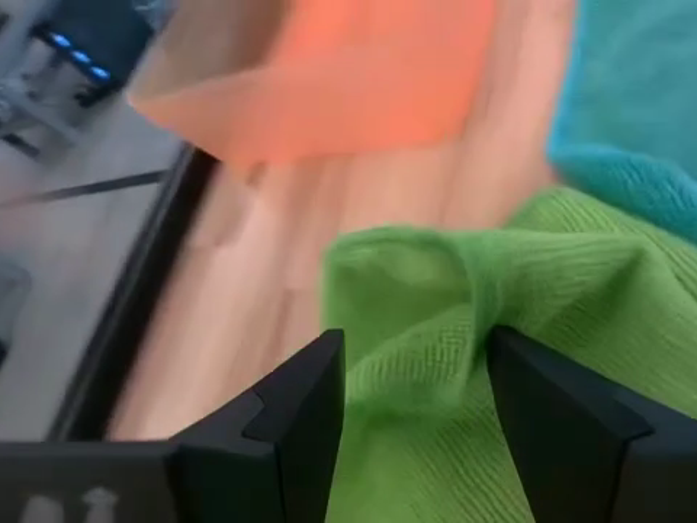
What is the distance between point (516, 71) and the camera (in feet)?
0.699

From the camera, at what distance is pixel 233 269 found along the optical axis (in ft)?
0.843

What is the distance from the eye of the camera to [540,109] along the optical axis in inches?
7.74

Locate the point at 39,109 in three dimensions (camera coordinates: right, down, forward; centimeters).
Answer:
(-182.8, -90.1, 286.2)

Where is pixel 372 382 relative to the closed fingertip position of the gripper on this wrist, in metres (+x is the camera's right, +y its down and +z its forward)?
(-0.009, 0.013, 0.019)

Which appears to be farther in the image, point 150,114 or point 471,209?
point 150,114

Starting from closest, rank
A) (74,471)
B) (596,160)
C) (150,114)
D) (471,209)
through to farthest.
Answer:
1. (74,471)
2. (596,160)
3. (471,209)
4. (150,114)

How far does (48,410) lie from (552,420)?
215.7 cm

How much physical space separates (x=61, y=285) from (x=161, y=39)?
7.539 ft

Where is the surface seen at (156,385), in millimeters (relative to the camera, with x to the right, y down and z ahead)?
(-100, 65, 248)

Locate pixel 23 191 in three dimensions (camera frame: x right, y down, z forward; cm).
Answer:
(-204.7, -44.5, 304.7)

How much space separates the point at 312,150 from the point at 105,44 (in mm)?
3234

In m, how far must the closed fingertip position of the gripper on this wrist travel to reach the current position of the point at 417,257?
0.029

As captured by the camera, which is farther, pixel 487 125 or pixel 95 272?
pixel 95 272

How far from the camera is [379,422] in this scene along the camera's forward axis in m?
0.142

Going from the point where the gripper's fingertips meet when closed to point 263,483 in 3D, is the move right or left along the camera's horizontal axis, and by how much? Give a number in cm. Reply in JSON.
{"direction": "left", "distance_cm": 2.5}

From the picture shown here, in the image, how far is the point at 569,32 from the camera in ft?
0.677

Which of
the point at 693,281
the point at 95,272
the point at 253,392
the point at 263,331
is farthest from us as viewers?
the point at 95,272

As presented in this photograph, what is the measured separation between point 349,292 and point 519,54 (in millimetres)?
150

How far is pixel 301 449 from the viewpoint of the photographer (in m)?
0.067

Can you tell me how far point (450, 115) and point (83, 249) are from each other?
2440mm

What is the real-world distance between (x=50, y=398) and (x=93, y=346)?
1929 millimetres

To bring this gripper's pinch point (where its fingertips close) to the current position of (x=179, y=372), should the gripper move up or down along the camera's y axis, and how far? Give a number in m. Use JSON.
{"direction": "down", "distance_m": 0.036}

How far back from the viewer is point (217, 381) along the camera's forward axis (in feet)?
0.739

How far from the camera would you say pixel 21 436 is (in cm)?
182.9

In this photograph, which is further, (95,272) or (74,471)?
(95,272)

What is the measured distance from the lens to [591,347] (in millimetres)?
120
